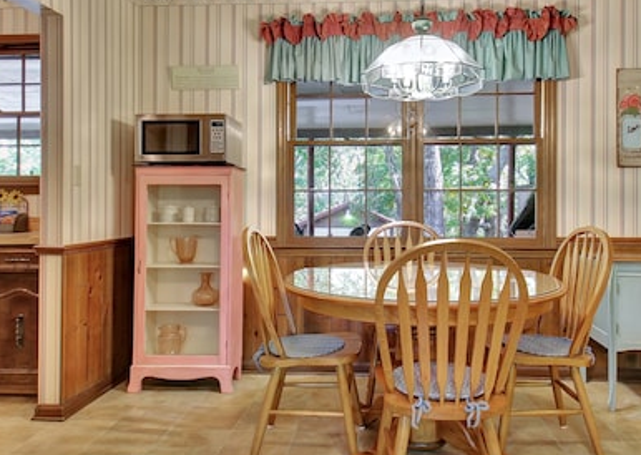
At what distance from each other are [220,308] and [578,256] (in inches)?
80.3

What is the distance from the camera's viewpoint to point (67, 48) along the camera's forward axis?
3006 mm

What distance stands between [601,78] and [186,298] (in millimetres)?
2981

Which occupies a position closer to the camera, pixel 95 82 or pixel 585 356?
pixel 585 356

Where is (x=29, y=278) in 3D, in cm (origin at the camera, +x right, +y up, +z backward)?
(-156, -26, -323)

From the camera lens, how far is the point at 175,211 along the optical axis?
3.54 meters

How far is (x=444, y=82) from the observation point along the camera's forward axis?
2.49 meters

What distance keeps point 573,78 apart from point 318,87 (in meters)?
1.67

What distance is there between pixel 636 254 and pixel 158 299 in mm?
2893

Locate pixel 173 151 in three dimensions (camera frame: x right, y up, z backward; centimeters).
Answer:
(-84, 45, -330)

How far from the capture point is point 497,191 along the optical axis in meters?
3.50

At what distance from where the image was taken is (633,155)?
3.27 m

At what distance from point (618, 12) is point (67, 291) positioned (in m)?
3.59

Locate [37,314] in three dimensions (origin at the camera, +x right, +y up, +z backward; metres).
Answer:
(-1.52, -0.46, -3.25)

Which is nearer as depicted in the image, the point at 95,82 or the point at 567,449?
the point at 567,449

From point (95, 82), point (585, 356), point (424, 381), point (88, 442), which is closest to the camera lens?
point (424, 381)

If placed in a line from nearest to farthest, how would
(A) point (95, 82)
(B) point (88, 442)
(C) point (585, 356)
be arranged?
(C) point (585, 356)
(B) point (88, 442)
(A) point (95, 82)

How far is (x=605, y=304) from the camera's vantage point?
286 centimetres

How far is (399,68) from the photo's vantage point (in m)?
2.41

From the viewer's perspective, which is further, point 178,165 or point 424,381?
point 178,165

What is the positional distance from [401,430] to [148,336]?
2164 millimetres

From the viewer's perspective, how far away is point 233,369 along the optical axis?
135 inches

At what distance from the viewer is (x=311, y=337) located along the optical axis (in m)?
2.59
